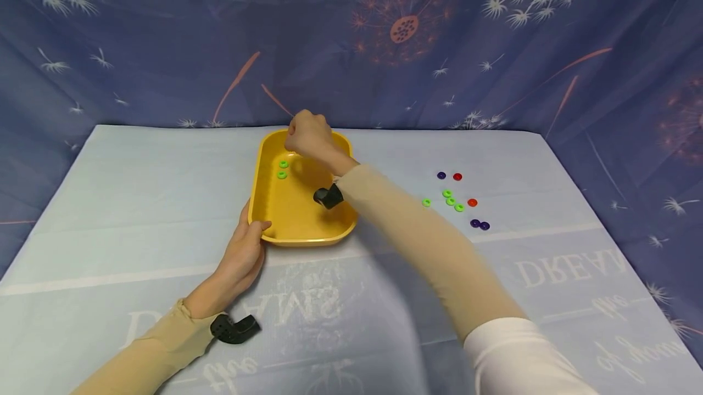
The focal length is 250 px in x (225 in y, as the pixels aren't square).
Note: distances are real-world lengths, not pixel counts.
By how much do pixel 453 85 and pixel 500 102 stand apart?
0.482 ft

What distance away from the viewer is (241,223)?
368mm

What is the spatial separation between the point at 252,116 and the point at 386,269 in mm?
413

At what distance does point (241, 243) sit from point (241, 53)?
30.7 cm

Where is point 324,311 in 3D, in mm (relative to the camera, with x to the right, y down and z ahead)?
(-38, 186, 375)

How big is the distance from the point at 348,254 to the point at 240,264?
171mm

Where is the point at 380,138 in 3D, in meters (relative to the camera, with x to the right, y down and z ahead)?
(0.068, -0.152, 0.582)

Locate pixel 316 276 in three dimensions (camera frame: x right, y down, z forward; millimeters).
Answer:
(-54, 137, 399)

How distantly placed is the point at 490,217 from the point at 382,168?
236 millimetres

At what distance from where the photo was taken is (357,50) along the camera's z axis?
0.384m

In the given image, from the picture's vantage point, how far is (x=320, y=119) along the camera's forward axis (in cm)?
36.9

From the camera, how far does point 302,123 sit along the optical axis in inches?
14.04

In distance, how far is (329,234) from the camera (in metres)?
0.431

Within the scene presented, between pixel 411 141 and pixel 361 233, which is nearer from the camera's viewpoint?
pixel 361 233

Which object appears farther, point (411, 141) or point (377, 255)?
point (411, 141)

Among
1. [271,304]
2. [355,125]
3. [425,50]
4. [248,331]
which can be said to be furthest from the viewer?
[355,125]

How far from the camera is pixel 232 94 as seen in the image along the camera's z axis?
440 millimetres

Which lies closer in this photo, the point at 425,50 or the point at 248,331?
the point at 248,331

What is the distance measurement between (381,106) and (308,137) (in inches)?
9.57

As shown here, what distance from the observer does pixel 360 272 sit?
413 mm

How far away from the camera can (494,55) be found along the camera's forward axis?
1.455ft

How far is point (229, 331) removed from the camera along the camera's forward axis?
317mm

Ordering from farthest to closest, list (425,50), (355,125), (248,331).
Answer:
(355,125) > (425,50) > (248,331)
